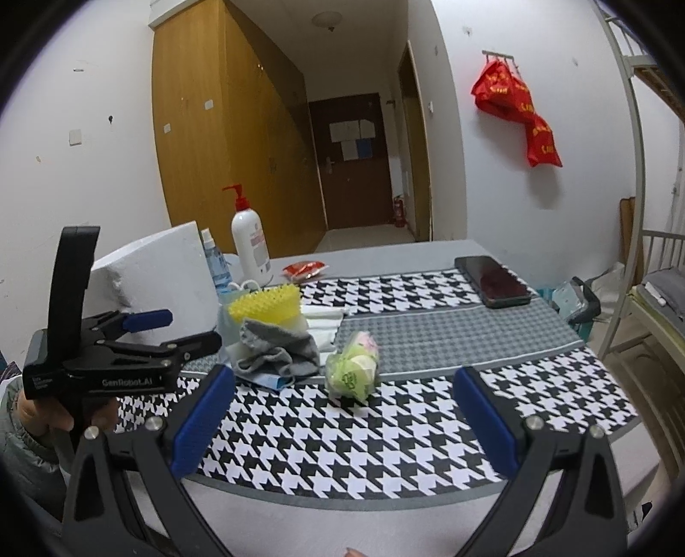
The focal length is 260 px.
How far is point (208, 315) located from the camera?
1.173 ft

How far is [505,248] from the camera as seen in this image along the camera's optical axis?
1.265m

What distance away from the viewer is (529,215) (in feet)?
3.782

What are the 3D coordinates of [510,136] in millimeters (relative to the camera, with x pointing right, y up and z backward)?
(865, 803, -977)

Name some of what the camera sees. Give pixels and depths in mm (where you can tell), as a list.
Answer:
- bunk bed (659, 283)
- sock (278, 351): 243 mm
- green packet (353, 371): 197 mm

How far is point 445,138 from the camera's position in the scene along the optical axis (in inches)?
51.42

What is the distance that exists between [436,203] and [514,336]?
5.864ft

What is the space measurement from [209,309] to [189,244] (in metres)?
0.101

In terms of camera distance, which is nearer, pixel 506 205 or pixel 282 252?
pixel 506 205

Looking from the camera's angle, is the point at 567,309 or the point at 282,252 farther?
the point at 282,252

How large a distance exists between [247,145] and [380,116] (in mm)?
2554

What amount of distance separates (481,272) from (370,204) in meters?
3.642

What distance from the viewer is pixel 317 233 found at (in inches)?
132.65

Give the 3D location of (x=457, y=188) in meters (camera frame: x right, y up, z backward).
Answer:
(0.640, 0.578, -1.291)

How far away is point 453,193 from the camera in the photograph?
139.0cm

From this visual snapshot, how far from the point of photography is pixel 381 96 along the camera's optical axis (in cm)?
298.5

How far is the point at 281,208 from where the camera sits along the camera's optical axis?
6.997ft

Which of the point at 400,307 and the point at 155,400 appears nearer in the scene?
the point at 155,400
